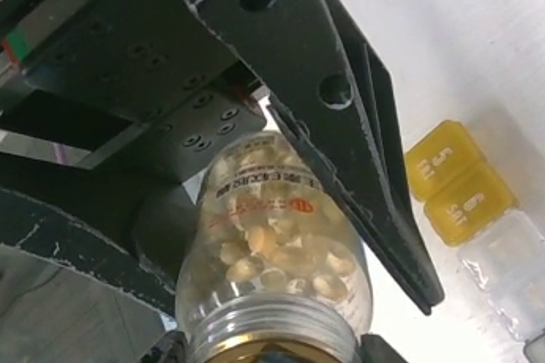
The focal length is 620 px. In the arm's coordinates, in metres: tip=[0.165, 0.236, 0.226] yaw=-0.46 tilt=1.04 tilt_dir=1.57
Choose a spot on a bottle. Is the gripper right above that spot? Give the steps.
Bottle: at (274, 283)
Where the gripper would land: (276, 343)
Offset right in the image ≈ 0.005 m
Offset up in the image ≈ 0.015 m
Image right, in the arm's axes = (cos(yaw), sin(yaw)) = (cos(-0.46), sin(-0.46)) = (0.896, -0.444)
Image up, in the arm's axes = (-sin(yaw), cos(yaw)) = (0.444, 0.896)
Move = offset right × image right + offset up × image up = 0.005 × (0.896, -0.444) + 0.015 × (0.444, 0.896) = (0.011, 0.011) m
Goal = tip + move = (0.165, 0.236) + (0.011, 0.011) = (0.176, 0.247) m
Distance to move = √(0.011² + 0.011²) = 0.016 m
Lined up (within 0.02 m)? 0.016 < 0.02, so yes
